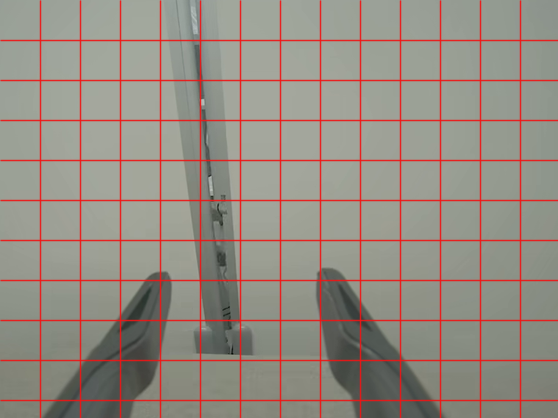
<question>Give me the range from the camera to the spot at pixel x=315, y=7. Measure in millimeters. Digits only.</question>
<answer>530</answer>
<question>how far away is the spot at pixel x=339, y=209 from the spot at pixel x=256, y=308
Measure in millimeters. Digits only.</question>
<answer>243</answer>
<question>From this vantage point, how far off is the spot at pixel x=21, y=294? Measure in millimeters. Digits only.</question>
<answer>686</answer>
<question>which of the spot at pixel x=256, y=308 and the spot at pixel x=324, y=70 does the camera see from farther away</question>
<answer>spot at pixel x=256, y=308</answer>
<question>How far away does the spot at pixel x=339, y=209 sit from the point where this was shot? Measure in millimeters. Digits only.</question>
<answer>615</answer>
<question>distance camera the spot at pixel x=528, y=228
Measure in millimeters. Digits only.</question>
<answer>604</answer>
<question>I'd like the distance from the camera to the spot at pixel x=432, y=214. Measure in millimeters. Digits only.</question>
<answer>608</answer>
